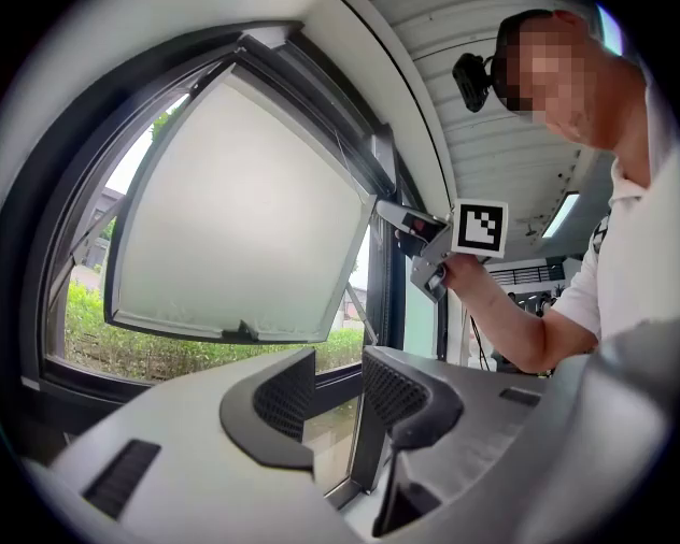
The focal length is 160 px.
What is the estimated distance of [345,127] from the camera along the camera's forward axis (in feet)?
1.485

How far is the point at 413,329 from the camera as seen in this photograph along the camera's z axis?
1.126 metres

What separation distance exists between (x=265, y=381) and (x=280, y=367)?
0.015m

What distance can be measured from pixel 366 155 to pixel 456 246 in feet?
1.936

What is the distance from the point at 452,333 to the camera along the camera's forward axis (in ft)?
7.775

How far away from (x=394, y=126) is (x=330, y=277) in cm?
123.3

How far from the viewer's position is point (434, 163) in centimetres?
120.3

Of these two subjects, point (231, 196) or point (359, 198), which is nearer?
point (231, 196)

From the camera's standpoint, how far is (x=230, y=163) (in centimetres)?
35.7

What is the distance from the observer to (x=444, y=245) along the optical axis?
0.601ft

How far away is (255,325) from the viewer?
1.721ft

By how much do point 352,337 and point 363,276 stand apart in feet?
0.923

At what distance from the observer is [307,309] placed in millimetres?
687

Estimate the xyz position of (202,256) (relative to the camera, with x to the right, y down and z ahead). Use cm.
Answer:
(-38.2, -4.3, 37.2)

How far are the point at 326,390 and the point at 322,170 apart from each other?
723 millimetres

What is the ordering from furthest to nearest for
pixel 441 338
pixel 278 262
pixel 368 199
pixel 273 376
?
pixel 441 338, pixel 368 199, pixel 278 262, pixel 273 376

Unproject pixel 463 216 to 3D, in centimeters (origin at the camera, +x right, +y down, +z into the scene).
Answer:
(14.4, -6.4, 15.8)

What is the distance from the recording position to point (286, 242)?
21.91 inches

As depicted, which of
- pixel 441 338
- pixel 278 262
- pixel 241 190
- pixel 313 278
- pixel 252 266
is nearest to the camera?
pixel 241 190

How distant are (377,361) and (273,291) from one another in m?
0.532

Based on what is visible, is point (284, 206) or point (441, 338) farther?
point (441, 338)

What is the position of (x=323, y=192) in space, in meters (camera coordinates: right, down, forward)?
(-0.067, -0.319, 0.612)

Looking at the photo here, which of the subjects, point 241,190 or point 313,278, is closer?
point 241,190
